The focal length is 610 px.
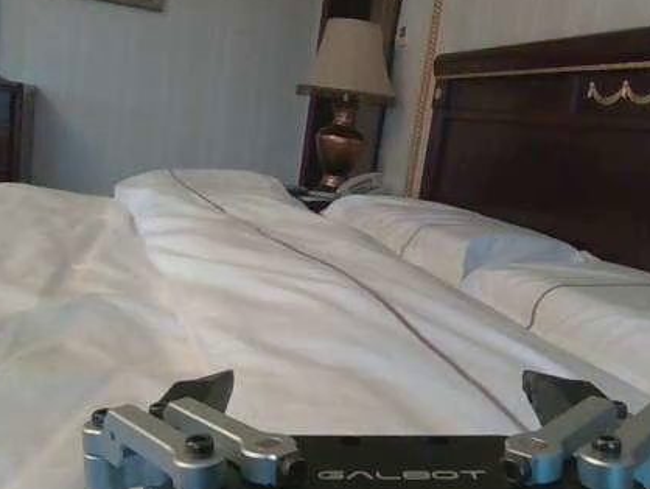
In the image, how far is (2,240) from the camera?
0.96 meters

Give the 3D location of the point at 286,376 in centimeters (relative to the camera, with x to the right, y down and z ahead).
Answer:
(-3.1, 10.8, 50.1)

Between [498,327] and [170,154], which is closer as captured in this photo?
[498,327]

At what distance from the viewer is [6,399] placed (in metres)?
0.50

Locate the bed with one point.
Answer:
[16,284]

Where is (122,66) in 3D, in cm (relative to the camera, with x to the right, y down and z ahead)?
(-115.0, -101.5, 349.7)

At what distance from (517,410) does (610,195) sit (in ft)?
3.77

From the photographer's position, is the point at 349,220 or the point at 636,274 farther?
the point at 349,220

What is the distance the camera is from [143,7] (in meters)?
3.46

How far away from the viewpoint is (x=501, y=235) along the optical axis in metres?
1.42

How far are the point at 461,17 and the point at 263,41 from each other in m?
1.79

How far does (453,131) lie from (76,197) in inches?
48.72

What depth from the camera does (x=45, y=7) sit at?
3319 mm

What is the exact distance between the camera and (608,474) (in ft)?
0.41

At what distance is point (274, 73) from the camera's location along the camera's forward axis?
12.377 ft

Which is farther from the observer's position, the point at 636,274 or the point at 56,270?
the point at 636,274

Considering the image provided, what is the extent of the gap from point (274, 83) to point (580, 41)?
2511 mm

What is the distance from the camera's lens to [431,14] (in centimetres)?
240.7
